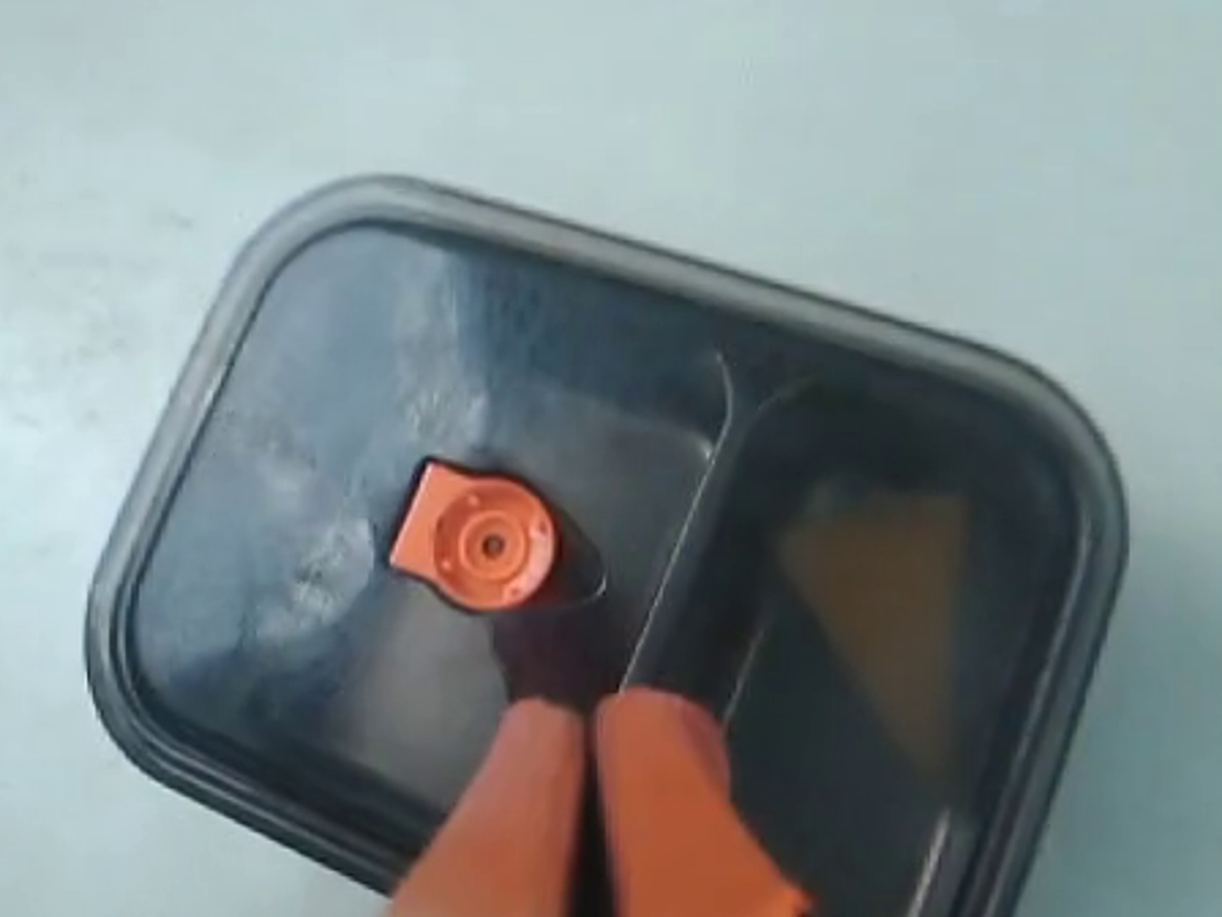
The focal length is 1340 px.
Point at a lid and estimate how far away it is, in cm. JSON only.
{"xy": [309, 500], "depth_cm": 38.1}
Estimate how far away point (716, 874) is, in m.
0.087
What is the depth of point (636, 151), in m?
0.417
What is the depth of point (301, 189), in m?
0.443
